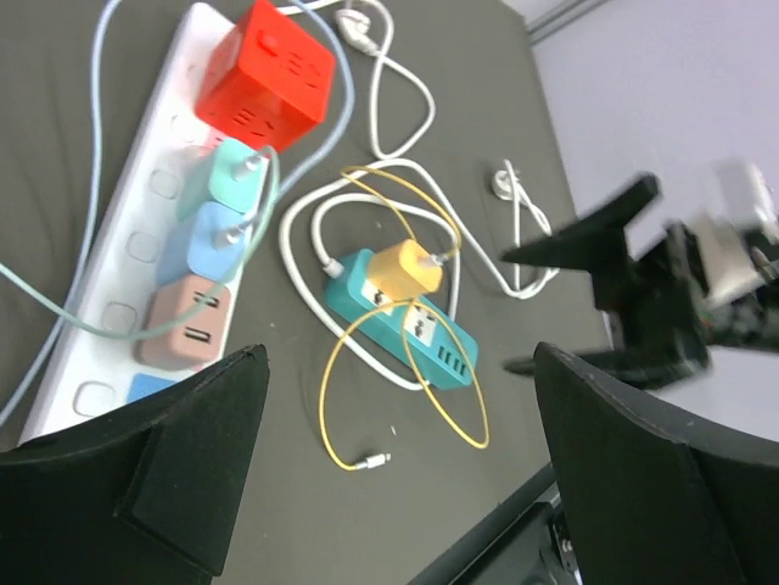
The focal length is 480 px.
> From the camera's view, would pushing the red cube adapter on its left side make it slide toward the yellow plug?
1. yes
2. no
1.
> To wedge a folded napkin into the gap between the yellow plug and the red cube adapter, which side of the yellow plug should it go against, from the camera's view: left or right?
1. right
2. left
2.
